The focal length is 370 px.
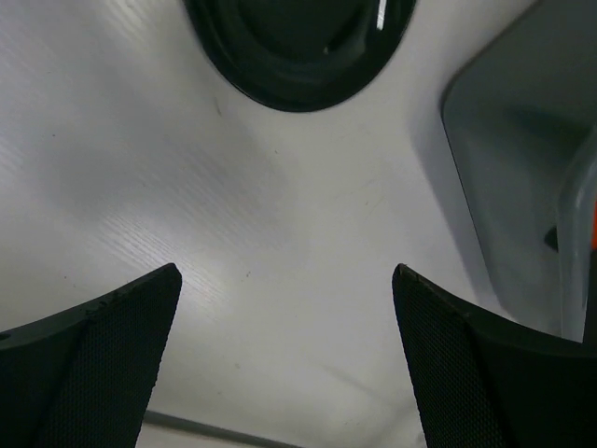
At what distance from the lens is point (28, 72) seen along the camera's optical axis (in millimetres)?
178

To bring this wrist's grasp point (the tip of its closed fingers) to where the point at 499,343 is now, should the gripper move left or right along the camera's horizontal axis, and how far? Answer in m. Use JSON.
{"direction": "right", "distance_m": 0.045}

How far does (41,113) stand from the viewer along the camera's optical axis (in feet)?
0.620

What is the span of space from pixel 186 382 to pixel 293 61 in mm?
301

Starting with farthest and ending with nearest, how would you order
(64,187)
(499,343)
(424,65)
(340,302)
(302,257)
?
(340,302) → (302,257) → (424,65) → (64,187) → (499,343)

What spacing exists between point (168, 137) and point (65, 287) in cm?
12.5

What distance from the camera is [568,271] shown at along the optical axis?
0.872ft

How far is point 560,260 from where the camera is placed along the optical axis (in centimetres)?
26.2

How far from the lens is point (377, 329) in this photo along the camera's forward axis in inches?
18.29

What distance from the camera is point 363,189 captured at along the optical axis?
0.324 meters

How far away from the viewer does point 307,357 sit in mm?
425

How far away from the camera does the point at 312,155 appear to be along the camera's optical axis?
280 mm

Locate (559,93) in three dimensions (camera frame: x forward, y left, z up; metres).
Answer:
(0.221, -0.159, 0.081)

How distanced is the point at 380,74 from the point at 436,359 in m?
0.227

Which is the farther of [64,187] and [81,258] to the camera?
[81,258]

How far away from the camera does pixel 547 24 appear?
0.269 m

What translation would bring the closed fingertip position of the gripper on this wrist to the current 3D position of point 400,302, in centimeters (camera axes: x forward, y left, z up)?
(-1.5, -4.4, -1.1)

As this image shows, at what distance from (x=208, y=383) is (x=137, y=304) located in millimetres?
294

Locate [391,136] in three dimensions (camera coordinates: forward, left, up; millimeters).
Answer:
(306, -77, 76)

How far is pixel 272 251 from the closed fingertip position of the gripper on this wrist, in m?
0.165

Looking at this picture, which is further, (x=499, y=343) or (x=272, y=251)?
(x=272, y=251)

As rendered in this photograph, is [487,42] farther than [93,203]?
Yes

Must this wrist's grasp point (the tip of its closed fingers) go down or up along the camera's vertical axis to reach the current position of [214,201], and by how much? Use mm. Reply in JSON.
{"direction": "up", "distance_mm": 35}

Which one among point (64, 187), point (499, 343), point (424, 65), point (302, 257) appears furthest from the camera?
point (302, 257)

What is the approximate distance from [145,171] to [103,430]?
16.9 centimetres

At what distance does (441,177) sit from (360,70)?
0.167m

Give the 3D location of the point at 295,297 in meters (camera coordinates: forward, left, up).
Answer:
(0.358, 0.003, -0.068)
